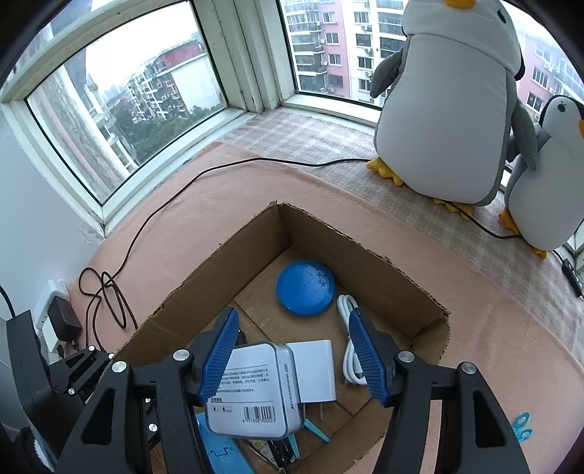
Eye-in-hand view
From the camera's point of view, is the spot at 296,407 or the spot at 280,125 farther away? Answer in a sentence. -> Between the spot at 280,125 and the spot at 296,407, the object deeper in the scene is the spot at 280,125.
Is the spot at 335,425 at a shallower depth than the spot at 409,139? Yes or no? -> Yes.
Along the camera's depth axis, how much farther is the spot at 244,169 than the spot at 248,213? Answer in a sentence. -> The camera's distance to the spot at 244,169 is greater than its distance to the spot at 248,213 by 5.0 cm.
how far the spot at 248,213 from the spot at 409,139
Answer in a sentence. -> The actual distance between the spot at 248,213 and the spot at 409,139 is close to 21.0 cm.
